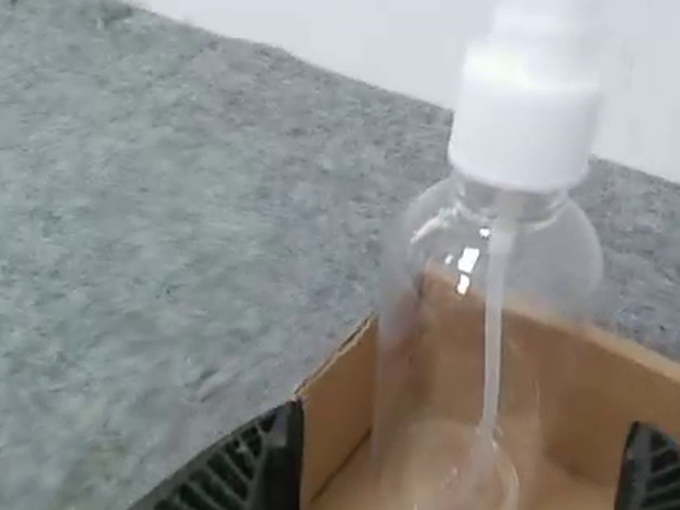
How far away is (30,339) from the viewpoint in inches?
12.32

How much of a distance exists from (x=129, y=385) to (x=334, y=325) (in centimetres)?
8.8

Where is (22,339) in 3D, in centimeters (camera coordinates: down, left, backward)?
(3.5, 13.0, -31.3)

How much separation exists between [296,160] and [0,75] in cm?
19.7

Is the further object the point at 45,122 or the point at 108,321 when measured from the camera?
the point at 45,122

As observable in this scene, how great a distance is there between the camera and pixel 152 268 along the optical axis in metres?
0.347

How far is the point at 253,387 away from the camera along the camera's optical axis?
29.9cm

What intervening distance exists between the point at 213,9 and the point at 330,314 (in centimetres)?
25.9

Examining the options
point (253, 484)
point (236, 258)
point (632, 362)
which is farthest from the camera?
point (236, 258)

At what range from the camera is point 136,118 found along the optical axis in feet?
1.435

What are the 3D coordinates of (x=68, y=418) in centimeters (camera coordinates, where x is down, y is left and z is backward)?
(6.2, 10.2, -28.5)

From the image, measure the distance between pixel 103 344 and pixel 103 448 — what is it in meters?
0.051

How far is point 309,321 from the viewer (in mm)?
327

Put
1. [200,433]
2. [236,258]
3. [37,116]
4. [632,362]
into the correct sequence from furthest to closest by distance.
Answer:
[37,116] > [236,258] > [200,433] > [632,362]

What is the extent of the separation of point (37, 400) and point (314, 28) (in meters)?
0.279

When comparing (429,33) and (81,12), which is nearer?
(429,33)

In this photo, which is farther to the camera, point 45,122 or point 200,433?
point 45,122

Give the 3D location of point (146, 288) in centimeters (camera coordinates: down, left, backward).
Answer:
(1.5, 8.6, -33.7)

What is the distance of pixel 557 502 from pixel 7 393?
20.9cm

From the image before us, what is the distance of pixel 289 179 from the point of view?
0.400m

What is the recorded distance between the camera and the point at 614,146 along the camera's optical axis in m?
0.406

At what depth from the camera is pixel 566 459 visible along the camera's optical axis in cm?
26.2

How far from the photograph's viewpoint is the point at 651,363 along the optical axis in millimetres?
224
